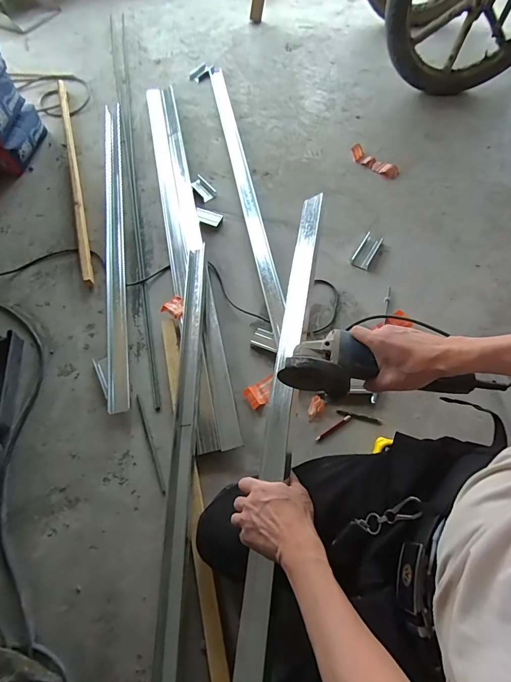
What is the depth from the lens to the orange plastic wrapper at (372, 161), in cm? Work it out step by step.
Edges: (351, 148), (398, 176)
Physical size across the view ≈ 18.1 cm
Size in the image = sqrt((398 - 351)^2 + (176 - 148)^2) = 55 px
Focal length ≈ 360 px
Depth = focal length * physical size / size in the image = 360 * 18.1 / 55 = 118.5 cm
